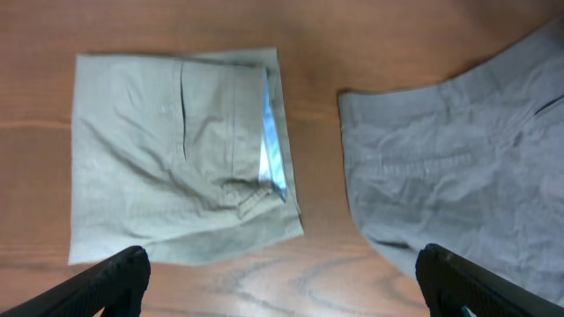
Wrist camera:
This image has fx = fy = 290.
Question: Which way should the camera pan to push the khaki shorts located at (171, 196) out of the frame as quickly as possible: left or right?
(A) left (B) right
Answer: B

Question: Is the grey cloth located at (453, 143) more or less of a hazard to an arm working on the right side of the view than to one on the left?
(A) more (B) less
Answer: A

